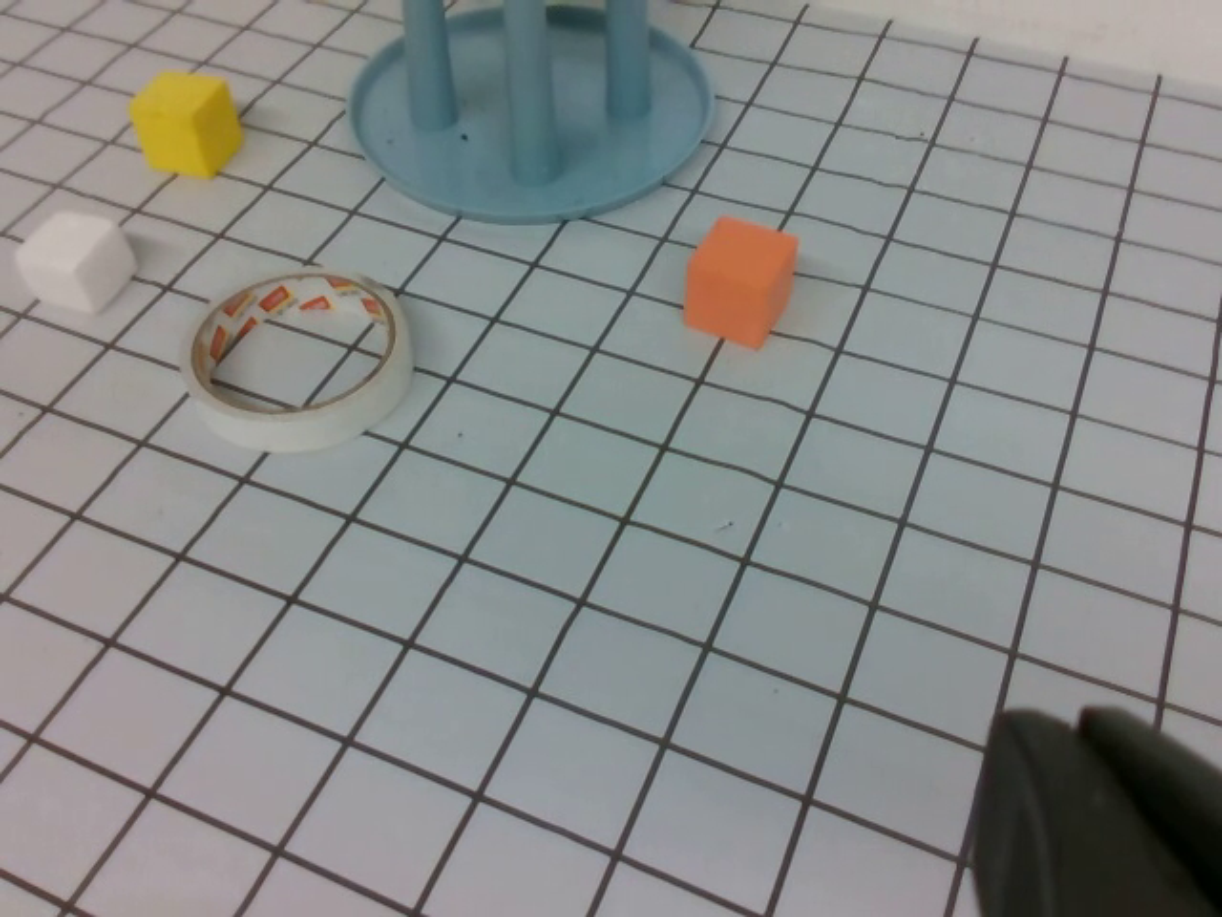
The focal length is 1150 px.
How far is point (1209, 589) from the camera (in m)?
0.414
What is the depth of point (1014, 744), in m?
0.105
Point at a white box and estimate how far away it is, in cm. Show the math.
Pixel: (73, 262)
Opposite edges: (40, 298), (115, 223)
Size in pixels = sqrt((115 - 40)^2 + (298 - 223)^2) = 106 px
Actual size: about 4.6 cm
Depth = focal length * actual size / size in pixels = 1150 * 4.6 / 106 = 49.9 cm
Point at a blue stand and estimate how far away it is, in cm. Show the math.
Pixel: (527, 109)
Opposite edges: (350, 111), (713, 111)
Size in pixels = 713 - 350 = 363 px
Actual size: about 18.6 cm
Depth = focal length * actual size / size in pixels = 1150 * 18.6 / 363 = 58.9 cm
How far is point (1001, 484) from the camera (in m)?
0.445
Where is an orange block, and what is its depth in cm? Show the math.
Pixel: (739, 272)
Opposite edges: (721, 335), (757, 226)
Size in pixels = sqrt((757 - 721)^2 + (335 - 226)^2) = 115 px
Actual size: about 4.8 cm
Depth = focal length * actual size / size in pixels = 1150 * 4.8 / 115 = 48.0 cm
